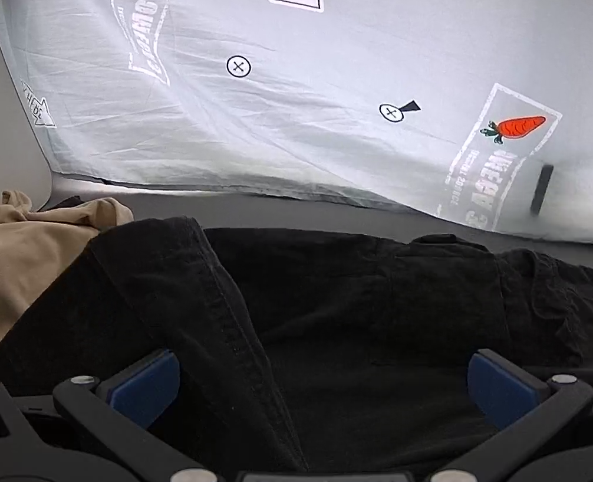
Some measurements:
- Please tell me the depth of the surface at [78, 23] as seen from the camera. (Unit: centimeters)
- 54.4 centimeters
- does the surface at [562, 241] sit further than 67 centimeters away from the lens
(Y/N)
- N
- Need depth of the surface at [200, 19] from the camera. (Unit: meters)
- 0.494 meters
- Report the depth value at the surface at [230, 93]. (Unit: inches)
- 21.7 inches
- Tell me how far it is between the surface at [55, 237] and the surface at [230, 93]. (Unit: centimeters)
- 28.5 centimeters
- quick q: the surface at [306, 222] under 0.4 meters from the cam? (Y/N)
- N
